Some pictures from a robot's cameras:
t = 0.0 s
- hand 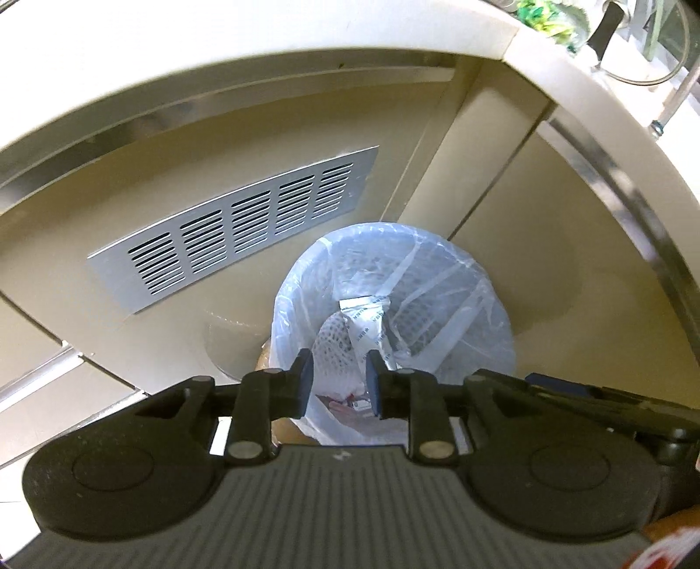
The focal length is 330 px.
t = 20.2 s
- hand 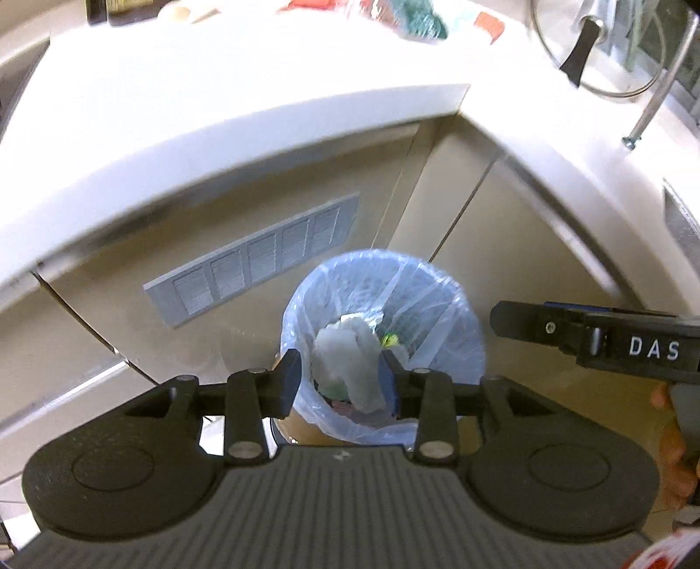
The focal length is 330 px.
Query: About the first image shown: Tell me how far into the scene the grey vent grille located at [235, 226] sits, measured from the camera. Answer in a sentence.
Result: The grey vent grille located at [235, 226] has a depth from the camera of 22.2 centimeters.
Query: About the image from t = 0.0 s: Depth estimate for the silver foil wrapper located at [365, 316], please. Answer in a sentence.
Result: The range from the camera to the silver foil wrapper located at [365, 316] is 40.9 centimeters.
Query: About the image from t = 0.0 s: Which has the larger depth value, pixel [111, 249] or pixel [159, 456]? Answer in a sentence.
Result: Measured from the camera, the farther of pixel [111, 249] and pixel [159, 456] is pixel [111, 249].
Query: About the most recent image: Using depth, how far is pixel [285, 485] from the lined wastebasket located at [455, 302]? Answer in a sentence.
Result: The straight-line distance between pixel [285, 485] and the lined wastebasket located at [455, 302] is 38.8 centimeters.
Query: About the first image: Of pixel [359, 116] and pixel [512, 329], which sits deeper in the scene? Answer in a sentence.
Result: Checking pixel [359, 116] against pixel [512, 329], the farther from the camera turns out to be pixel [512, 329].
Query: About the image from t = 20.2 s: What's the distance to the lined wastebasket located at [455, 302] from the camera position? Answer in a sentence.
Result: The lined wastebasket located at [455, 302] is at a depth of 40.4 centimeters.
